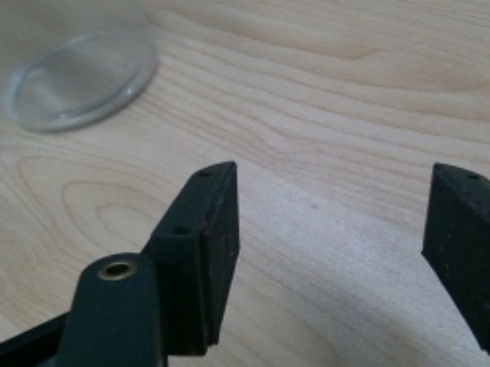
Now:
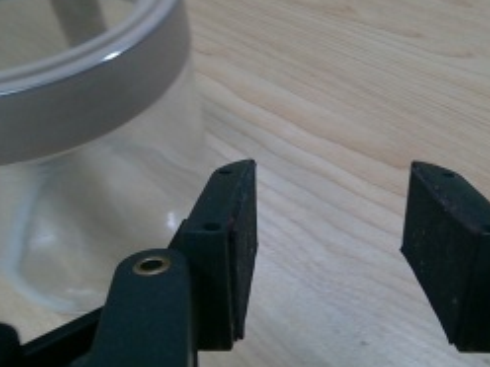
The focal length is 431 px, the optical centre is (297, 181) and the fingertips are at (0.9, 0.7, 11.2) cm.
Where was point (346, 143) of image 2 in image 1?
[300, 45]
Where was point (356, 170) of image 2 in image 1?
[309, 66]
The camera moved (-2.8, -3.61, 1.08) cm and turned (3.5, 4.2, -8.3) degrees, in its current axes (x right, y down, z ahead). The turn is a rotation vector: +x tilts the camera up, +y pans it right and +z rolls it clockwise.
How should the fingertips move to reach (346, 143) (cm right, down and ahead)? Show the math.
Match in image 1: (300, 45)
Lens distortion: small
Corrected for the turn = (300, 45) rotated by (-3.5, -4.2, 8.3) degrees = (286, 73)
Parallax in y = 73 − 143 = -70 px
Pixels from centre = 73 − 181 = -108 px
Depth = (focal length × move down − pixels from centre × move ahead) ÷ parallax = (431 × (-3.61) − (-108) × 1.08) ÷ (-70) = (-1555.91 − (-116.64)) ÷ (-70) = -1439.27 ÷ (-70) = 20.6 cm
Right of the camera = (x − centre x) × depth ÷ focal length = (346 − 297) × 20.6 ÷ 431 = 2.3 cm
Down from the camera = (y − centre y) × depth ÷ focal length = (143 − 181) × 20.6 ÷ 431 = -1.8 cm
Offset = (right, down, depth) − fingertips = (2.3, -1.8, 20.6) − (0.9, 0.7, 11.2) = (1.4, -2.5, 9.4) cm
Between the fingers? no
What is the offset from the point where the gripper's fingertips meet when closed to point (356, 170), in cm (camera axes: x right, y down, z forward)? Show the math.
Match in image 1: (309, 66)
Lens distortion: small
Corrected for the turn = (309, 66) rotated by (-3.5, -4.2, 8.3) degrees = (292, 94)
Parallax in y = 94 − 170 = -76 px
Pixels from centre = 94 − 181 = -87 px
Depth = (focal length × move down − pixels from centre × move ahead) ÷ parallax = (431 × (-3.61) − (-87) × 1.08) ÷ (-76) = (-1555.91 − (-93.96)) ÷ (-76) = -1461.95 ÷ (-76) = 19.2 cm
Right of the camera = (x − centre x) × depth ÷ focal length = (356 − 297) × 19.2 ÷ 431 = 2.6 cm
Down from the camera = (y − centre y) × depth ÷ focal length = (170 − 181) × 19.2 ÷ 431 = -0.5 cm
Offset = (right, down, depth) − fingertips = (2.6, -0.5, 19.2) − (0.9, 0.7, 11.2) = (1.7, -1.2, 8.0) cm
Between the fingers? no
